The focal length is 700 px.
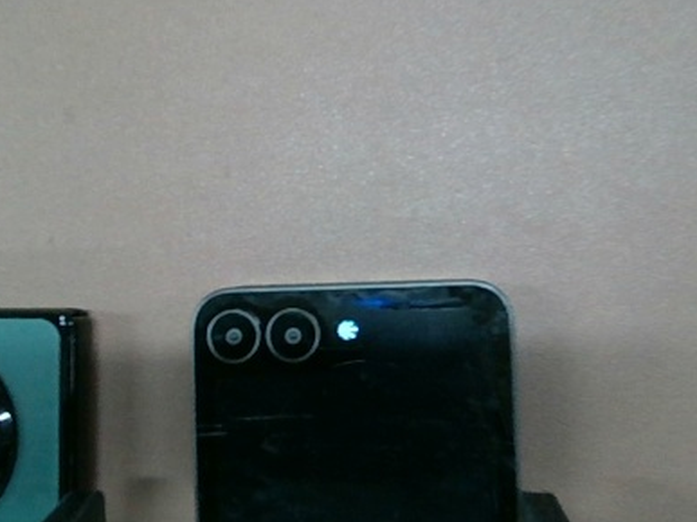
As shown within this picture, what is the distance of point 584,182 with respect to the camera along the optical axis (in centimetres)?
16.5

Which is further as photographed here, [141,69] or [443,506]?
[141,69]

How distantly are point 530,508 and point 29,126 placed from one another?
0.480 feet

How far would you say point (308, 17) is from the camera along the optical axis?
0.17m

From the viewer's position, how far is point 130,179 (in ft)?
0.56

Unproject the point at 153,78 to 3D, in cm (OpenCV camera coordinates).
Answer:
(-4.8, -4.5, 17.1)

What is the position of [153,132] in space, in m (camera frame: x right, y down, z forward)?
(-0.048, -0.032, 0.171)

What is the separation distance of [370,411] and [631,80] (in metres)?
0.10

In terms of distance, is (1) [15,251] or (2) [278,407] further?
(1) [15,251]

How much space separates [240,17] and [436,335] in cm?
9.0

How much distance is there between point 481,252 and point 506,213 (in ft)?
0.04

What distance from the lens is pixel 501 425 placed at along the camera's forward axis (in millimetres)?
150

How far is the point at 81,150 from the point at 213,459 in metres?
0.08

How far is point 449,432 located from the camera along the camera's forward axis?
0.494 ft

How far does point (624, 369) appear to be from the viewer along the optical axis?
164 mm

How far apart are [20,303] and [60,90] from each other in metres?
0.05

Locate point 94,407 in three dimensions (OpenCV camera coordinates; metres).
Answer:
(-0.062, 0.036, 0.172)

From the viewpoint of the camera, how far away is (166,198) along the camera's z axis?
0.560 ft

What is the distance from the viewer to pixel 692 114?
0.536 ft

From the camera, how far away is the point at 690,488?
6.44 inches
